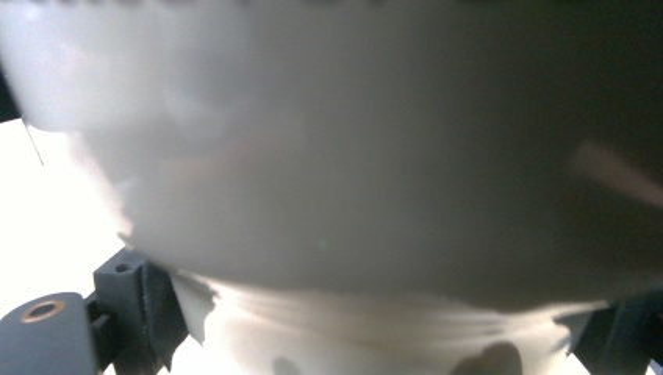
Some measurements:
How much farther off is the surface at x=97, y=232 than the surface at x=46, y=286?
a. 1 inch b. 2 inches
b
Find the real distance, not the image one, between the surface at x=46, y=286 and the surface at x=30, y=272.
1 inch.
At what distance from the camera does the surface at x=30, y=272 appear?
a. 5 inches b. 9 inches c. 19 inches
b
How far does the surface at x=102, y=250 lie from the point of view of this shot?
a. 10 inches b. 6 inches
a
